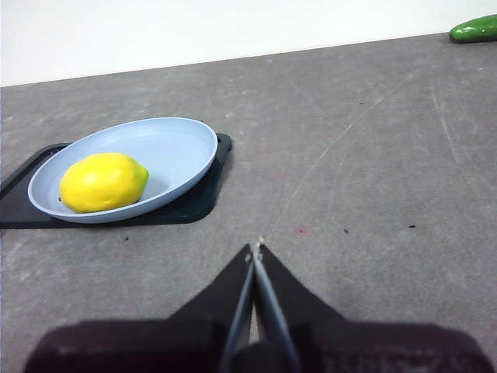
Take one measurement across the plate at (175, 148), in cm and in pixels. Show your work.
Actual size ≈ 19.1 cm
Edges: (31, 202), (216, 140)
Size in the image = √((216 - 31)² + (202 - 140)²) = 195 px
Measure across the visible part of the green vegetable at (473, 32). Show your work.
Actual size ≈ 4.1 cm
Edges: (472, 19), (474, 41)
Size in the image = √((474 - 472)² + (41 - 19)²) = 22 px
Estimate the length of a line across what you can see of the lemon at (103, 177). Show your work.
Actual size ≈ 5.6 cm
Edges: (99, 153), (108, 209)
Size in the image = √((108 - 99)² + (209 - 153)²) = 57 px
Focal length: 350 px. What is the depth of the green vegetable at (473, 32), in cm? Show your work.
Depth = focal length × actual size / size in the image = 350 × 4.1 / 22 = 65.2 cm
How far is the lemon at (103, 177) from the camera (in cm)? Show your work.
Depth = focal length × actual size / size in the image = 350 × 5.6 / 57 = 34.4 cm
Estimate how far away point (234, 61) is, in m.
0.735
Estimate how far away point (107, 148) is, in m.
0.443
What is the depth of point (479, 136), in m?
0.380
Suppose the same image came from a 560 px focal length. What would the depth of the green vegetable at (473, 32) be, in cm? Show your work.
Depth = focal length × actual size / size in the image = 560 × 4.1 / 22 = 104.4 cm
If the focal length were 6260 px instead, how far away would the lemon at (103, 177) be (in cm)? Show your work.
Depth = focal length × actual size / size in the image = 6260 × 5.6 / 57 = 615.0 cm
